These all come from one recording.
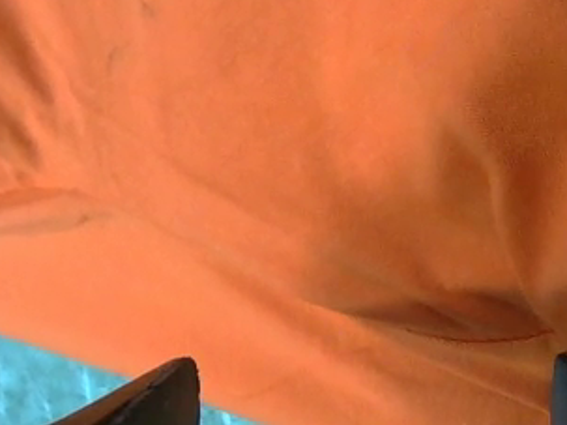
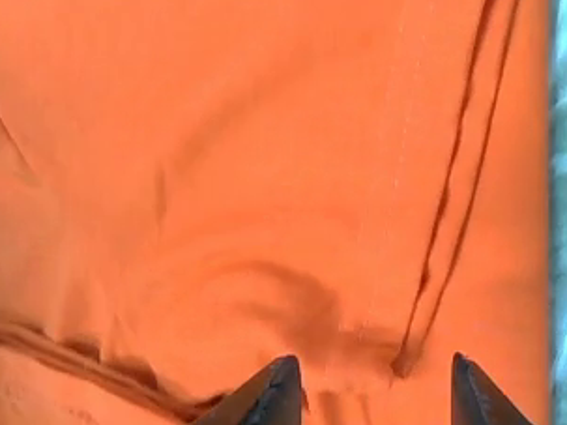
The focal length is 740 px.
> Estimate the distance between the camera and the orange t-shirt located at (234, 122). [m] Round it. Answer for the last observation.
0.21
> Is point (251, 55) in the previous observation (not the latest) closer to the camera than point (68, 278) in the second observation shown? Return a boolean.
True
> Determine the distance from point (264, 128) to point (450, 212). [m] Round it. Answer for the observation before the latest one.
0.05
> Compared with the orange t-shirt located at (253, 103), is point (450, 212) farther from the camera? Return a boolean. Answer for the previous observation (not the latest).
False
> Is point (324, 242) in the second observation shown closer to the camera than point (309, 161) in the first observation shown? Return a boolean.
False
